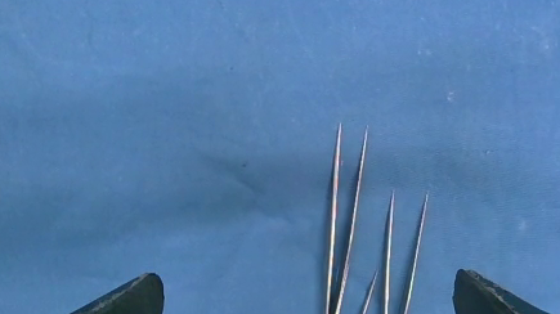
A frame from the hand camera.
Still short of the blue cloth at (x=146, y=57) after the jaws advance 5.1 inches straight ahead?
No

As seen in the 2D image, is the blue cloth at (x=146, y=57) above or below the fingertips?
Above

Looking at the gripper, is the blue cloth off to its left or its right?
Left

